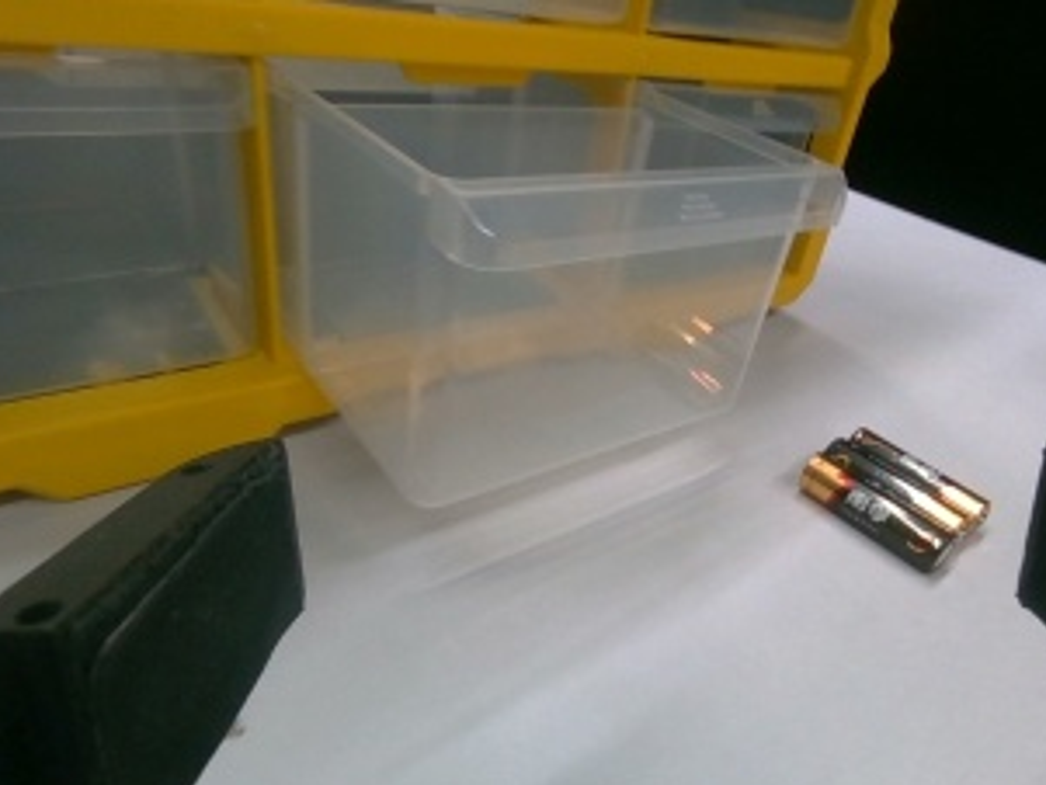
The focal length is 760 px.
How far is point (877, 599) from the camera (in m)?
0.22
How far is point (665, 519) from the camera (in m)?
0.23
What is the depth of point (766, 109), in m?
0.29
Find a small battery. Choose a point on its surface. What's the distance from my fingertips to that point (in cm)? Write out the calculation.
Where the fingertips would meet: pixel (648, 467), depth ≈ 11.4 cm
Small battery: pixel (877, 515), depth ≈ 23.6 cm
Forward = object depth - fingertip depth = 23.6 - 11.4 = 12.2 cm
Right of the fingertips ≈ 8.2 cm
Down from the fingertips ≈ 2.3 cm
Straight-line distance = √(forward² + right² + down²) = √(12.2² + 8.2² + 2.3²) = 14.9 cm
